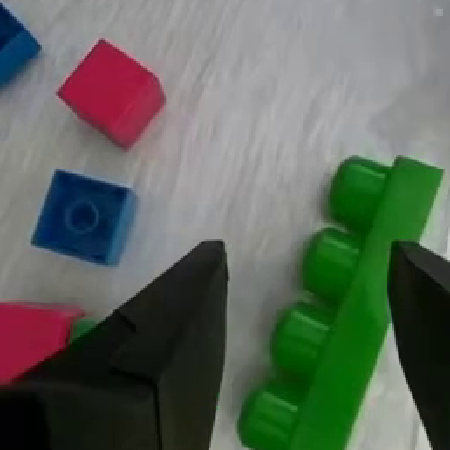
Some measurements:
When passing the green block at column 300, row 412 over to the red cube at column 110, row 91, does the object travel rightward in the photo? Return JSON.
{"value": "no"}
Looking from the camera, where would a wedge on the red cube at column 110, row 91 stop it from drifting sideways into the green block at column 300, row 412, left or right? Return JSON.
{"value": "right"}
